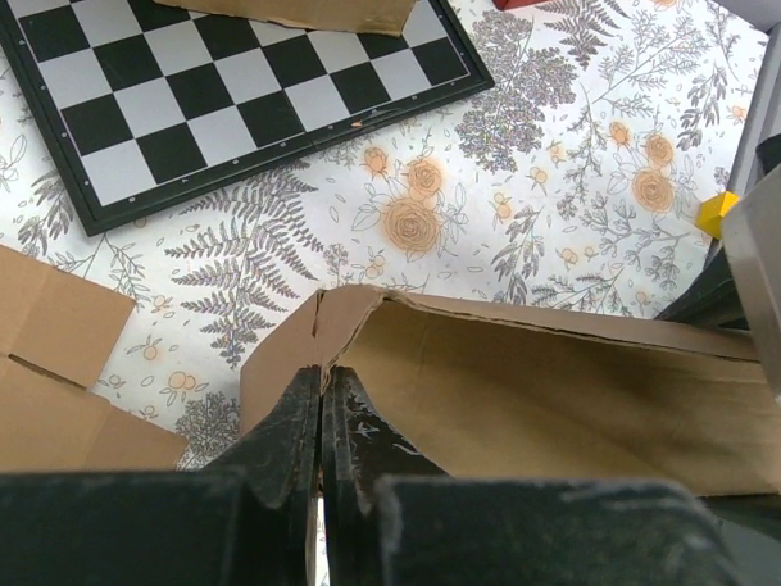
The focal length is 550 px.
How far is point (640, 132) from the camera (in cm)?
46.9
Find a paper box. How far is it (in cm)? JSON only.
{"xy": [381, 22], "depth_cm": 40.0}
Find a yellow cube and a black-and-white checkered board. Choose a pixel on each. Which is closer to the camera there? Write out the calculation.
Yellow cube: at (707, 219), depth ≈ 45.1 cm
Black-and-white checkered board: at (181, 98), depth ≈ 36.7 cm
Compare the depths: 36.7 < 45.1
Closer to the camera: black-and-white checkered board
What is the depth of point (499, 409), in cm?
18.6
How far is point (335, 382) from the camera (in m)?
0.126
